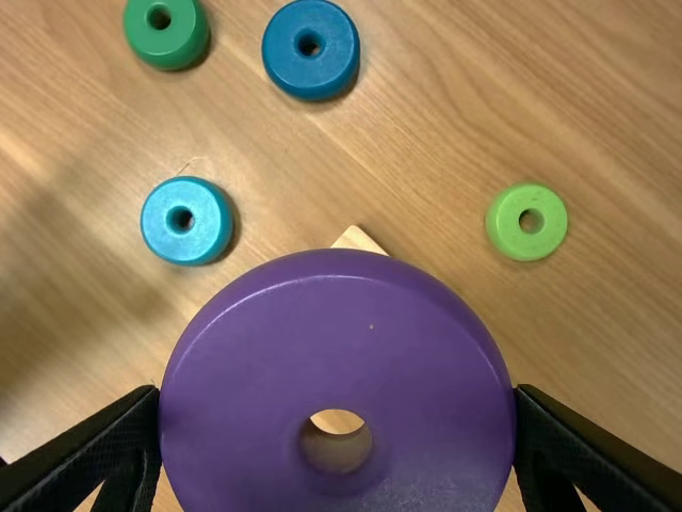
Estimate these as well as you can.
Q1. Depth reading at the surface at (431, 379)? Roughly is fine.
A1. About 79 mm.

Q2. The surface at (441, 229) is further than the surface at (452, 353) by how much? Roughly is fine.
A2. About 216 mm.

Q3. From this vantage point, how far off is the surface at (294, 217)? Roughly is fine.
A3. About 298 mm.

